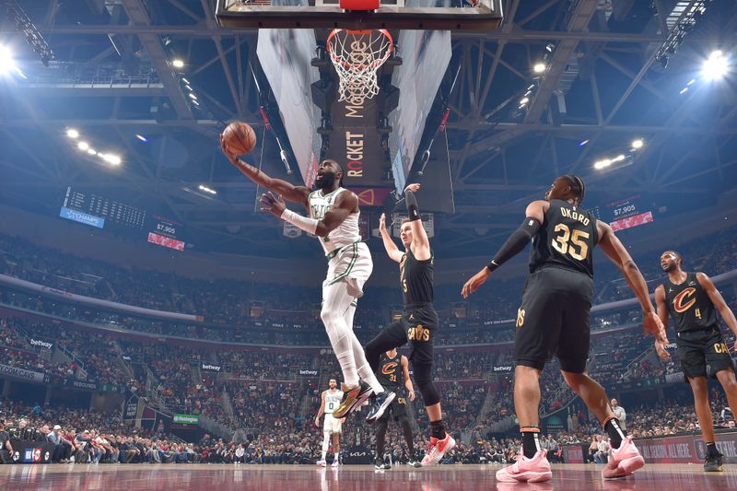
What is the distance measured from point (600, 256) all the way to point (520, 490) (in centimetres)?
3413

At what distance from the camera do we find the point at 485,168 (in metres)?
26.7

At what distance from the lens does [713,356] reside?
5.87 metres

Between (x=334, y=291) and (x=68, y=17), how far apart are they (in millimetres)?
17923

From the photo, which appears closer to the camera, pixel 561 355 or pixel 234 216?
pixel 561 355

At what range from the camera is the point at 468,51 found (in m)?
17.1

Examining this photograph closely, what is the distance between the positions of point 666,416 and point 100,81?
25949 mm

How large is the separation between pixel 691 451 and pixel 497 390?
19.2 meters

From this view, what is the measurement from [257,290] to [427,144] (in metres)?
23.9

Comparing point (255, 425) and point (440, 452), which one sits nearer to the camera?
point (440, 452)

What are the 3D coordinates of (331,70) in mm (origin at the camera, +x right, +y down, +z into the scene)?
(-1012, -4749, 13906)

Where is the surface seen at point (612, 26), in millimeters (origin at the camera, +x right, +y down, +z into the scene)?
(8334, -7499, 17531)

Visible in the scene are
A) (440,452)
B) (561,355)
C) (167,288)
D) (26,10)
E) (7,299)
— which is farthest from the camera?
(167,288)

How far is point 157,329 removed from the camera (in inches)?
1282

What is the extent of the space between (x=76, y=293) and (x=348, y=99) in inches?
940

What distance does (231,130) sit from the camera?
4973mm

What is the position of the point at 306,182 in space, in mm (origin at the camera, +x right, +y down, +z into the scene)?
(-1677, -1689, 13820)

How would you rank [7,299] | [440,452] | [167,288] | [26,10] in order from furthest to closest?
[167,288], [7,299], [26,10], [440,452]

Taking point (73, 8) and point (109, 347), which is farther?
point (109, 347)

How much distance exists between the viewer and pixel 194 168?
2666 centimetres

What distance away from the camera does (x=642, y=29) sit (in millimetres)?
17734

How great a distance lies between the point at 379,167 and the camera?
15.5 meters

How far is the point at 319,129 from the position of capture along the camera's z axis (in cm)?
1430
